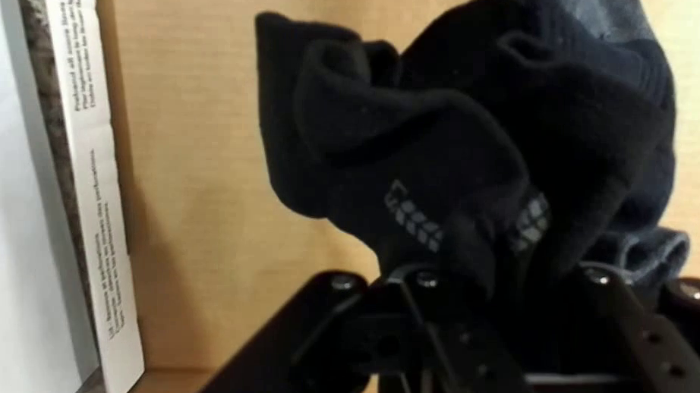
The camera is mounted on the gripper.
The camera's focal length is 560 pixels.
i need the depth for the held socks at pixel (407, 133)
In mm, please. ~136 millimeters
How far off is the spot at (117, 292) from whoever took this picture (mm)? ~334 millimeters
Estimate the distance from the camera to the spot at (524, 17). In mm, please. ~133 millimeters
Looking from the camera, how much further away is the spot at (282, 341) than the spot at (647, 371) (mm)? ~20 millimeters
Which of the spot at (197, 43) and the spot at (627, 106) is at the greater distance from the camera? the spot at (197, 43)
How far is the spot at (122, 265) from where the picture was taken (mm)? ~338 millimeters
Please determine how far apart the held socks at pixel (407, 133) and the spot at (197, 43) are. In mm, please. ~203 millimeters
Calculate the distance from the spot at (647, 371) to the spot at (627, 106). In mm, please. ~68 millimeters
